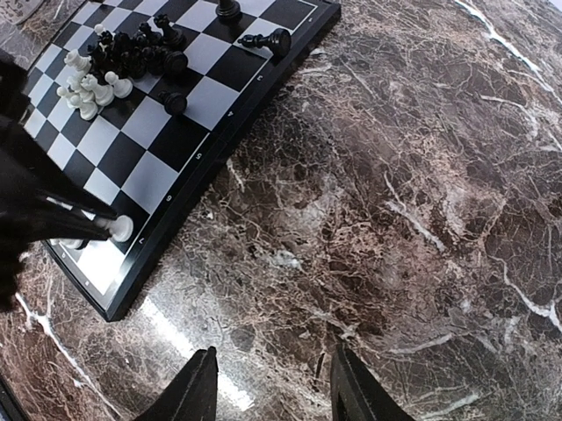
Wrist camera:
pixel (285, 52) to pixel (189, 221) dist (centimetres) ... 12.9
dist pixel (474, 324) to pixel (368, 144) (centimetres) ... 13.6
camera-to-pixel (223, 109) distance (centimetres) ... 18.3
